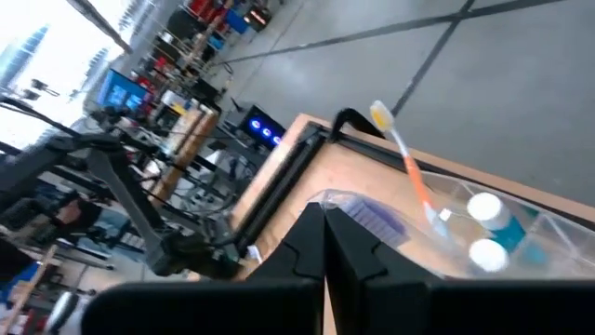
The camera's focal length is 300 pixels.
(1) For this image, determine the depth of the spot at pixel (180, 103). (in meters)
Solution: 2.35
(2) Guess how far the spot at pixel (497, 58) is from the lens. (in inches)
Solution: 59
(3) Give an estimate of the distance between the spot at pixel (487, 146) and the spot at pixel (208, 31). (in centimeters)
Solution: 556
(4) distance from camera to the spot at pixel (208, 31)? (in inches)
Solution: 222
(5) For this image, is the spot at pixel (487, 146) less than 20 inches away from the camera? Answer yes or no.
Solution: no
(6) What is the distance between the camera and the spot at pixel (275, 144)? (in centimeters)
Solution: 262
